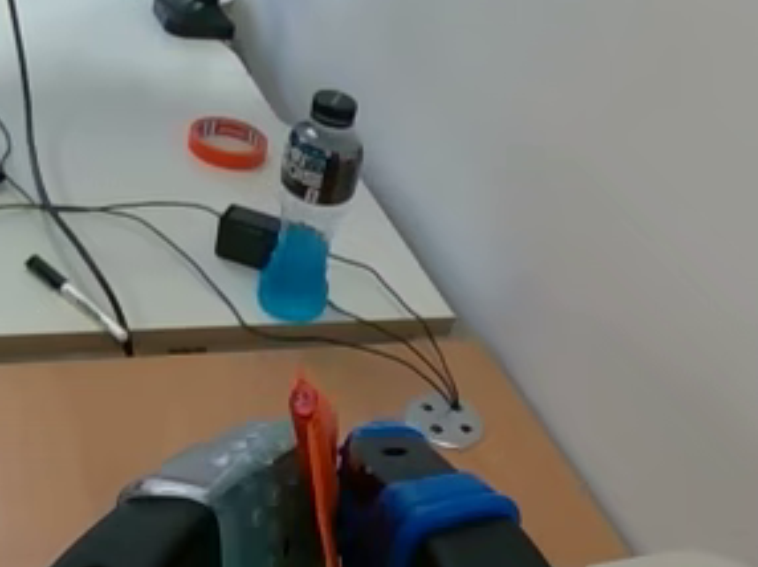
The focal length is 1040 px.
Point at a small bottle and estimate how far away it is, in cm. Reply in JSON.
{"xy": [324, 152], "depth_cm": 89.3}
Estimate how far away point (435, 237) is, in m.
1.146
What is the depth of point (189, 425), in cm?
87.0
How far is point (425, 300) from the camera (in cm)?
109.0
